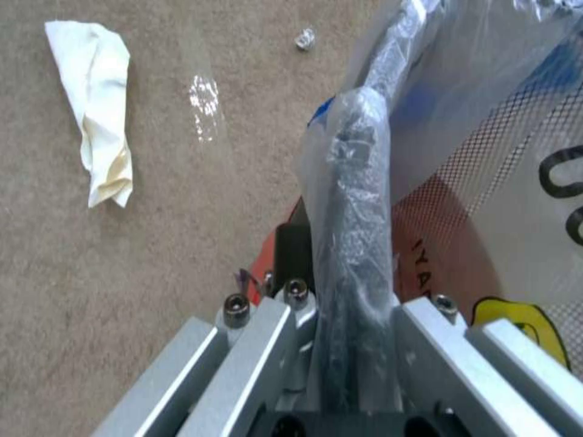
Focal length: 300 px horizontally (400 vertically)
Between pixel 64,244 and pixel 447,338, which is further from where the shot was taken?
Pixel 64,244.
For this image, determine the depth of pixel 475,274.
20.7 cm.
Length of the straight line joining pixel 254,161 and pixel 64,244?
25.0 cm.
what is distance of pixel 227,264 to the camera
38.8 cm.
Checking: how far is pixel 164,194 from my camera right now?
39.8 cm.
